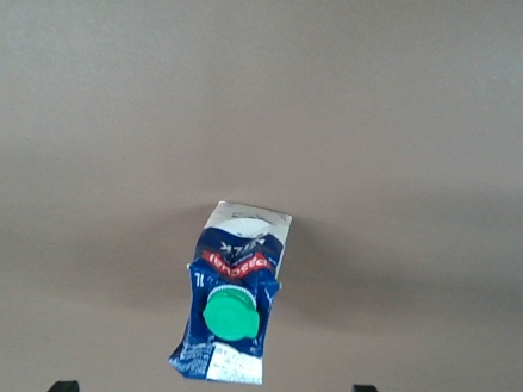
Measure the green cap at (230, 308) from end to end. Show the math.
Physical span ≈ 3.3 cm
Endpoints: (227, 286), (234, 339)
Apparent span = √((234 - 227)² + (339 - 286)²) = 53 px
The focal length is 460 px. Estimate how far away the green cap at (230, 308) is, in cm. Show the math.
Depth = focal length · physical span / apparent span = 460 · 3.3 / 53 = 28.6 cm
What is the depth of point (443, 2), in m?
0.400
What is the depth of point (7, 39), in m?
0.445
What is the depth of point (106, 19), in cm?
43.1
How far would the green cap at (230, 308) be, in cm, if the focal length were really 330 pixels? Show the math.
Depth = focal length · physical span / apparent span = 330 · 3.3 / 53 = 20.5 cm
